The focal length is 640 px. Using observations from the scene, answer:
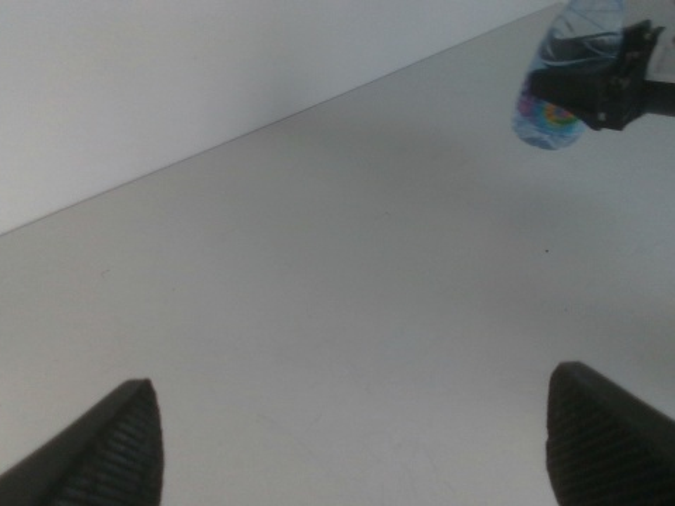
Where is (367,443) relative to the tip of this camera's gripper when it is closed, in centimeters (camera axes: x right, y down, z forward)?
(1.7, 10.7, 34.2)

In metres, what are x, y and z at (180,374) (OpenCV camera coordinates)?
(-0.127, 0.099, 0.518)

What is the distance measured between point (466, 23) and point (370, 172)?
0.291 metres

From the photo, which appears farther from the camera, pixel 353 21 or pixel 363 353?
pixel 353 21

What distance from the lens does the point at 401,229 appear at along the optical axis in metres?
0.614

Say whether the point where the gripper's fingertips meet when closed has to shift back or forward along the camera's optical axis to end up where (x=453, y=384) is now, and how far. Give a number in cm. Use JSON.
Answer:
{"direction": "forward", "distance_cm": 37.0}

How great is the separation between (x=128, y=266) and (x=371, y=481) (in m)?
0.316

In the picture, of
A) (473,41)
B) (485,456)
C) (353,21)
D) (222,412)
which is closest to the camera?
(485,456)

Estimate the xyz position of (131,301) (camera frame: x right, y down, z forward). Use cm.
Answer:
(-18.6, 4.4, 57.8)

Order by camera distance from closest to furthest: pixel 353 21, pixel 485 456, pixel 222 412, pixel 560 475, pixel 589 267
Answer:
1. pixel 560 475
2. pixel 485 456
3. pixel 222 412
4. pixel 589 267
5. pixel 353 21

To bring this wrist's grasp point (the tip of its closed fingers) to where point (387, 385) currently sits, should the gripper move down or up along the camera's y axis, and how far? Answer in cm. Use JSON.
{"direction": "down", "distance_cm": 7.2}

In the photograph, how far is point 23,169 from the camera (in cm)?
62.7

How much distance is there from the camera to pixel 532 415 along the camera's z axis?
1.527 ft

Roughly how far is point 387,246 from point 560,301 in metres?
0.161

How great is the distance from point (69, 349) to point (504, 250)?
392 millimetres

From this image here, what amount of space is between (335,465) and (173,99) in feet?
1.366

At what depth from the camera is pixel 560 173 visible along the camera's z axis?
0.650 m

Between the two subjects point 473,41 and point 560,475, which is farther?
point 473,41

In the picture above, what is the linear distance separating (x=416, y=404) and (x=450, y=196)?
24.2cm

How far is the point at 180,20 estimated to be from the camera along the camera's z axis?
62.3 centimetres

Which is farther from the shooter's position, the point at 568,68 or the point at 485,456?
the point at 568,68

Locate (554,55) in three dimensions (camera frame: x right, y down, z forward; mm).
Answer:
(171, -156, 504)

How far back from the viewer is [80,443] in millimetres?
91

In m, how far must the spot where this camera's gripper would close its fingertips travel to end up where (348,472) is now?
0.350

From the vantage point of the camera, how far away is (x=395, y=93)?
779 millimetres

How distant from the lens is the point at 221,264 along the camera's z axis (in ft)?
1.972

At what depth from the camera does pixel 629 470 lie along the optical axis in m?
0.090
